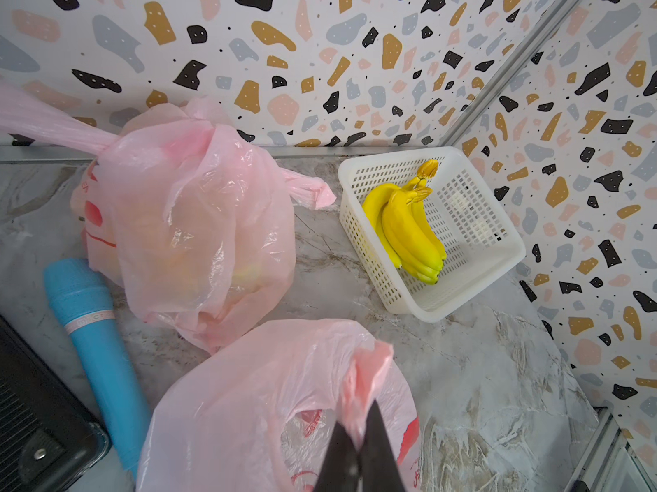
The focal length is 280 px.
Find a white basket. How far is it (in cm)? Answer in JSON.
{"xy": [477, 234], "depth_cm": 60.7}
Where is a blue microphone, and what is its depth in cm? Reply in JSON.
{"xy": [79, 295], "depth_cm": 26.8}
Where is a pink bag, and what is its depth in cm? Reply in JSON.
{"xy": [181, 198], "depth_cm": 23.0}
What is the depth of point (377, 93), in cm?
54.2
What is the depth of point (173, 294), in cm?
23.8
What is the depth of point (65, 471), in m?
0.206
